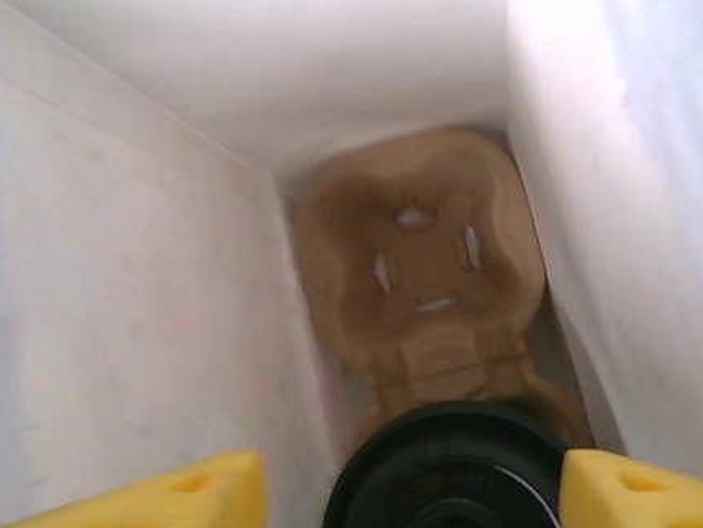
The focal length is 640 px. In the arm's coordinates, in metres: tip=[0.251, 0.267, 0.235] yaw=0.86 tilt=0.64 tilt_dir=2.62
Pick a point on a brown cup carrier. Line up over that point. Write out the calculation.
Brown cup carrier: pixel (419, 251)
Where the gripper would land: (459, 417)
Gap right in the image ~ -0.025 m
Gap up in the image ~ 0.069 m
Image right, in the arm's axes = (cos(yaw), sin(yaw)) = (cos(0.86), sin(0.86)) = (0.652, 0.758)
Image up, in the arm's axes = (-sin(yaw), cos(yaw)) = (-0.758, 0.652)
Move = gap right * image right + gap up * image up = -0.025 * (0.652, 0.758) + 0.069 * (-0.758, 0.652) = (-0.069, 0.026) m
Target = tip + move = (0.251, 0.267) + (-0.069, 0.026) = (0.182, 0.293) m
Distance to move = sqrt((-0.069)**2 + 0.026**2) = 0.074 m
Lined up before moving (within 0.02 m)? 0.074 >= 0.02, so no
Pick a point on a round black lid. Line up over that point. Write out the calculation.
Round black lid: pixel (440, 522)
Where the gripper would land: (459, 417)
Gap right in the image ~ -0.005 m
Gap up in the image ~ -0.028 m
Image right, in the arm's axes = (cos(yaw), sin(yaw)) = (cos(0.86), sin(0.86)) = (0.652, 0.758)
Image up, in the arm's axes = (-sin(yaw), cos(yaw)) = (-0.758, 0.652)
Move = gap right * image right + gap up * image up = -0.005 * (0.652, 0.758) + (-0.028) * (-0.758, 0.652) = (0.018, -0.022) m
Target = tip + move = (0.251, 0.267) + (0.018, -0.022) = (0.269, 0.245) m
Distance to move = sqrt(0.018**2 + (-0.022)**2) = 0.028 m
Lined up before moving (within 0.02 m)? 0.028 >= 0.02, so no
